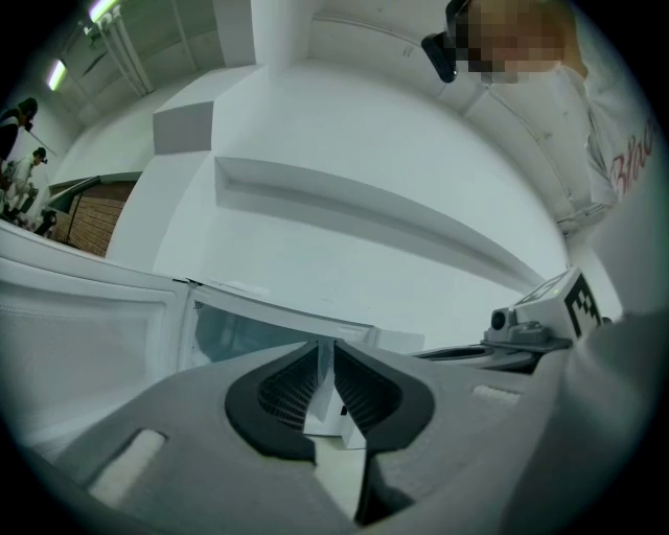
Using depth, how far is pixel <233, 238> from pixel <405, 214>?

773 millimetres

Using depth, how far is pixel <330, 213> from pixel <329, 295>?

357 millimetres

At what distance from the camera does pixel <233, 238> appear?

608 millimetres

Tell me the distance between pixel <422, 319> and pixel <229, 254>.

901 millimetres

